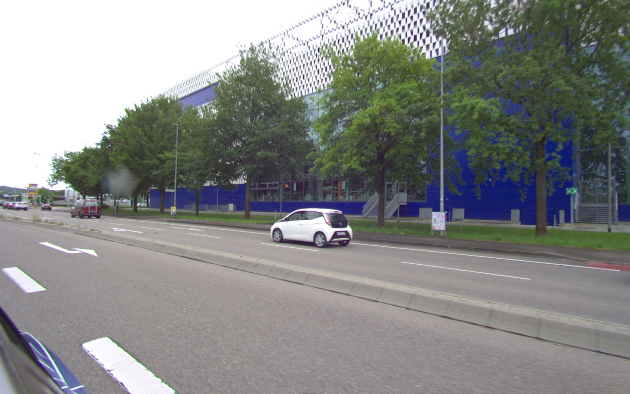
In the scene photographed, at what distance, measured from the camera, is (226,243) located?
498 inches

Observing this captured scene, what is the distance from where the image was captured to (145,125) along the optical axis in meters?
43.1

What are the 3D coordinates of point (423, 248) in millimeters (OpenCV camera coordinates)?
(4605, 2062, 13316)

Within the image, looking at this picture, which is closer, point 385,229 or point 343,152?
point 385,229

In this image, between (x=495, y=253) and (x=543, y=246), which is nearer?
(x=495, y=253)

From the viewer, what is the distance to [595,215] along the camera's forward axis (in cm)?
3130

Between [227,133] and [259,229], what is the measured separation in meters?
12.3

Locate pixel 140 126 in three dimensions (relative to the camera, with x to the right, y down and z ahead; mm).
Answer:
(-22363, -8857, 43126)

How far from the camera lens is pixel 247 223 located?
88.8ft

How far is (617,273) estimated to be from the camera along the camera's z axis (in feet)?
26.5

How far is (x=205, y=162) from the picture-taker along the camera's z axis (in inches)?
1392

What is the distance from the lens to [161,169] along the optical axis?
4153cm

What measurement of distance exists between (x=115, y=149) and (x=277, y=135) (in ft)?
94.8

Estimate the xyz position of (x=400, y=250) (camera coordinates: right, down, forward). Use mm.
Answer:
(3285, 1942, 11966)

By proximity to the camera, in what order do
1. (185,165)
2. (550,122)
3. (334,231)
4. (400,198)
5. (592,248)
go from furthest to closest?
1. (185,165)
2. (400,198)
3. (550,122)
4. (592,248)
5. (334,231)

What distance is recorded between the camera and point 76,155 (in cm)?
7260

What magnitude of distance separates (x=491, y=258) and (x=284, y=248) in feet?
22.0

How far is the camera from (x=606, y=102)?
1665 centimetres

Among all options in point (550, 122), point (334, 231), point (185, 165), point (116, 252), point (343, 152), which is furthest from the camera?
point (185, 165)

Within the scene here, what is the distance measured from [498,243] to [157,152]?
3958 cm

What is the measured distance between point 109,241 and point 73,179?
203 feet

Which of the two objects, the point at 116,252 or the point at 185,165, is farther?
the point at 185,165

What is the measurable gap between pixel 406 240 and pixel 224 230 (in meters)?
11.6
